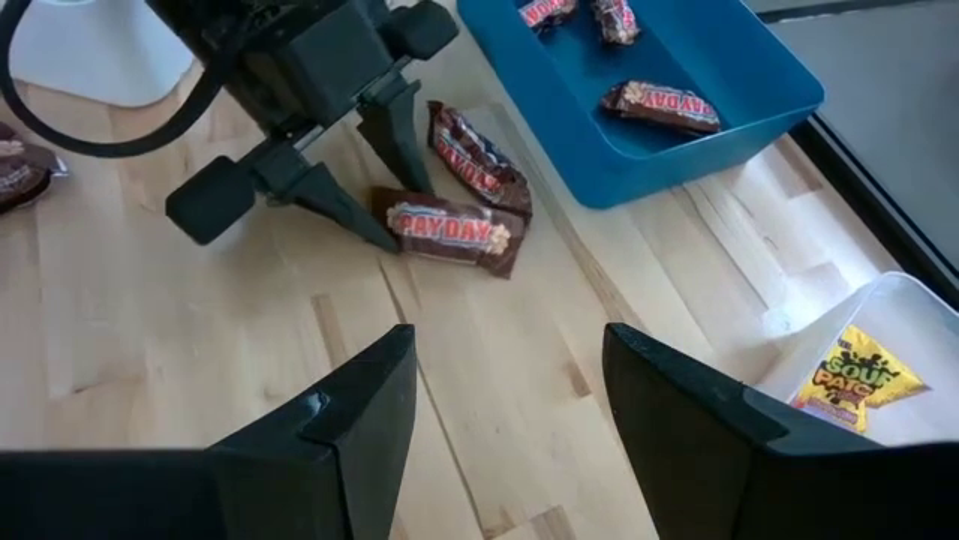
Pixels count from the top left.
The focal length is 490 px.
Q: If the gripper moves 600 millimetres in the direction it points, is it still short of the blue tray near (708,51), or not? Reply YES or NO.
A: NO
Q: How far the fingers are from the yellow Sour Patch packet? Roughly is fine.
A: 275 millimetres
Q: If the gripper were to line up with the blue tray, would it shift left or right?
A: right
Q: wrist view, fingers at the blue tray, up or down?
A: up
